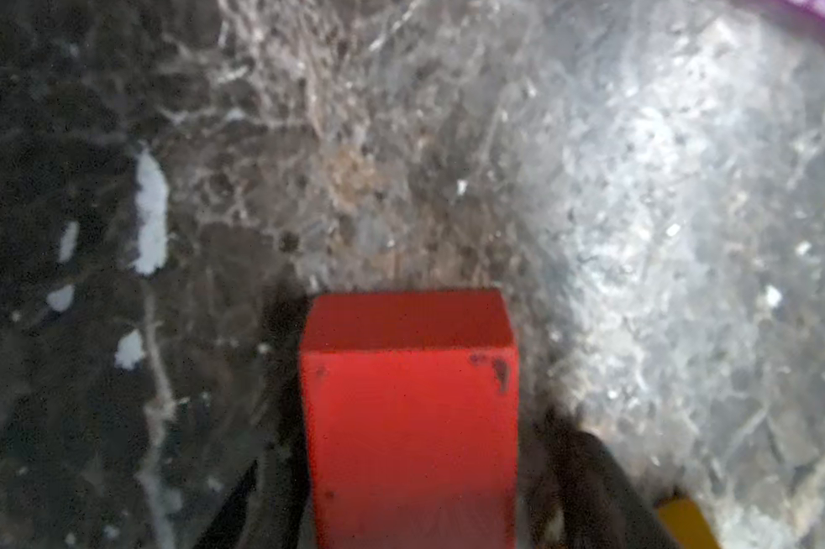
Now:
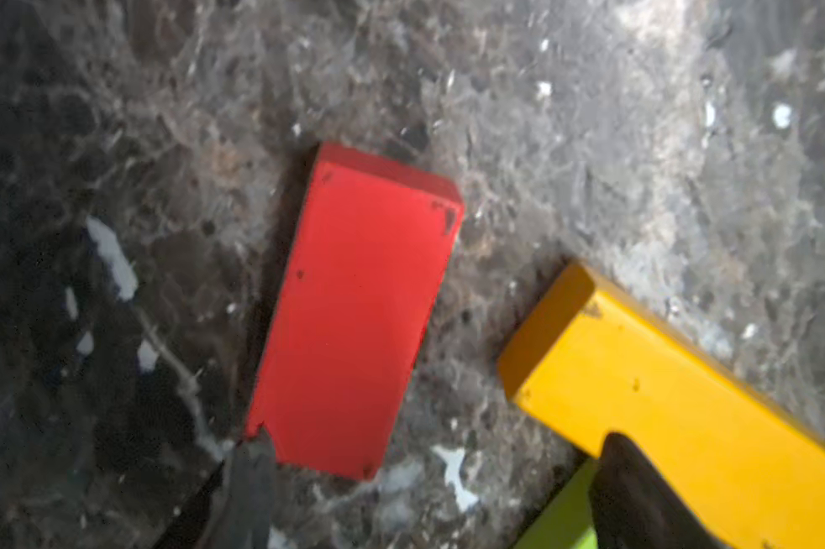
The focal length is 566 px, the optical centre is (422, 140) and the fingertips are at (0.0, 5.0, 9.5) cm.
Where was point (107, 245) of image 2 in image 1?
[150, 197]
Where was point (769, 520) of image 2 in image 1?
out of view
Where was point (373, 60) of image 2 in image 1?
[598, 155]
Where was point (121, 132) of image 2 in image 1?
[244, 71]
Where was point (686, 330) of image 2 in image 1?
out of view
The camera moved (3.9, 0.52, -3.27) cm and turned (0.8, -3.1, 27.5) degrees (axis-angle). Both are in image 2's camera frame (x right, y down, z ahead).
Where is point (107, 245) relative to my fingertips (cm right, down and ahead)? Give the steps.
Match in image 1: (150, 197)
Lens distortion: small
Corrected for the turn = (150, 197) rotated by (-0.8, 3.1, -27.5) degrees = (242, 313)
Disparity in x = 242 - 107 = 135 px
Pixels from centre = 242 - 422 = -180 px
Depth = (focal length * move right - pixels from centre * move ahead) / disparity = (566 * 3.9 - (-180) * (-3.27)) / 135 = (2207.4 - 588.6) / 135 = 1618.8 / 135 = 12.0 cm
Right of the camera = (x - centre x) * depth / focal length = (107 - 422) * 12.0 / 566 = -6.7 cm
Down from the camera = (y - centre y) * depth / focal length = (245 - 140) * 12.0 / 566 = 2.2 cm
Offset = (right, down, depth) - fingertips = (-6.7, 2.2, 12.0) - (0.0, 5.0, 9.5) = (-6.7, -2.8, 2.5) cm
Between the fingers? no
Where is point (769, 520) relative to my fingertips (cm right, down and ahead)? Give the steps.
Match in image 1: out of view, so can't triangulate
Depth by eye: about 12.7 cm
Right of the camera: about 7.8 cm
Down from the camera: about 8.0 cm
Offset = (right, down, depth) - fingertips = (7.8, 8.0, 12.7) - (0.0, 5.0, 9.5) = (7.8, 3.0, 3.2) cm
Between the fingers? no
